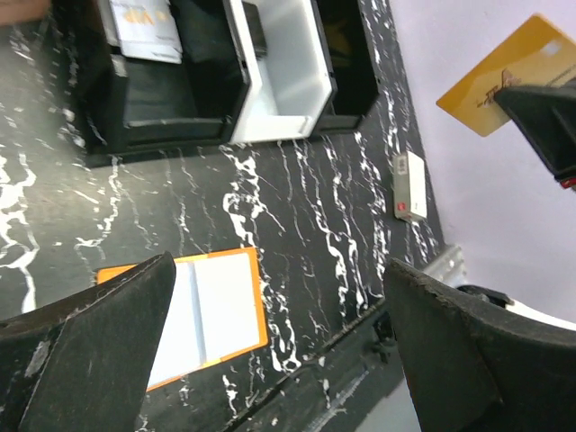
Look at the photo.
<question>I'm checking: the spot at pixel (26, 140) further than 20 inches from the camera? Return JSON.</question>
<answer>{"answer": false}</answer>
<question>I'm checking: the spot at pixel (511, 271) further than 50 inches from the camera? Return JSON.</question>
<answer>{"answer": false}</answer>
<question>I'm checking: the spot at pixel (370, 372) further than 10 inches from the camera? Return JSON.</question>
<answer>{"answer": true}</answer>
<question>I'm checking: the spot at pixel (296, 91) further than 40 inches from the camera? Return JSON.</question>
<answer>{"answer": false}</answer>
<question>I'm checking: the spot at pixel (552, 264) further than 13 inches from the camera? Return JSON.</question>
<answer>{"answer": true}</answer>
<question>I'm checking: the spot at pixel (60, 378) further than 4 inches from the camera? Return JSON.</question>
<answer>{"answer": false}</answer>
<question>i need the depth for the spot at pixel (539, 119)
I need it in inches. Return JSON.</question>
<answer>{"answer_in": 10.0}</answer>
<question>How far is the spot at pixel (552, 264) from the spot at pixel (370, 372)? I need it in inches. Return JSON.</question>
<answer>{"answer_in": 18.1}</answer>
